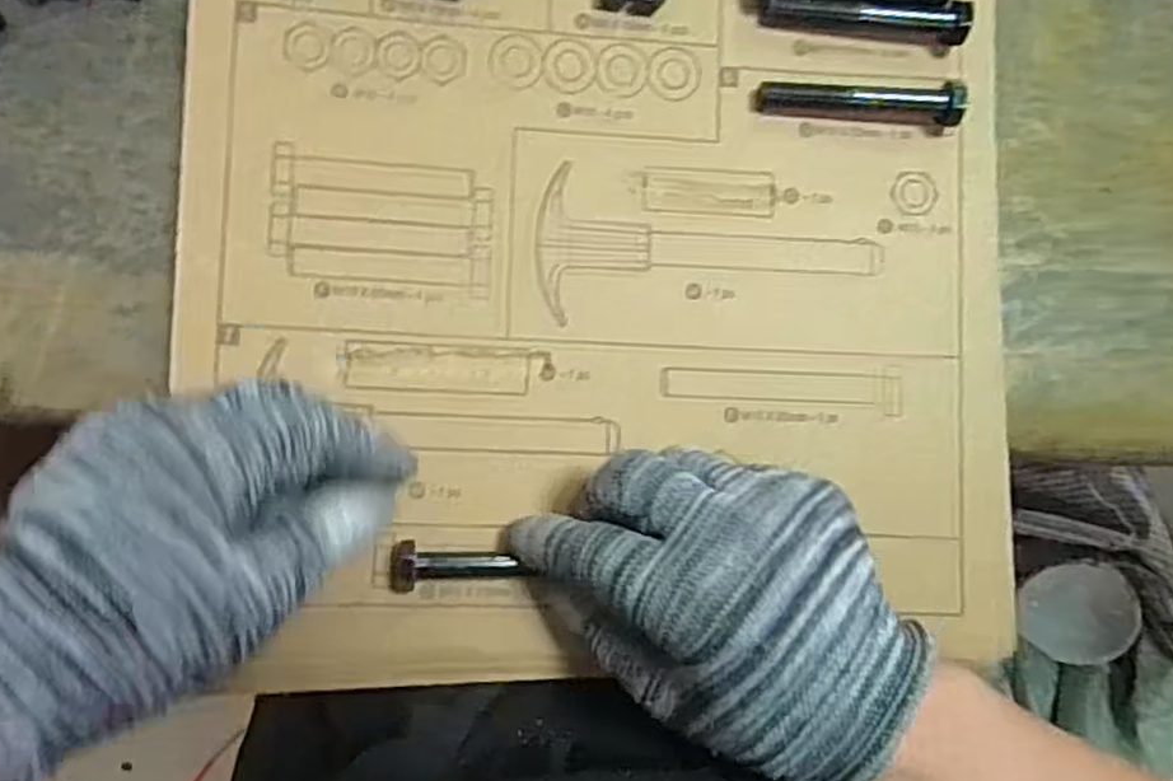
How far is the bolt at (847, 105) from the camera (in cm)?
32.3
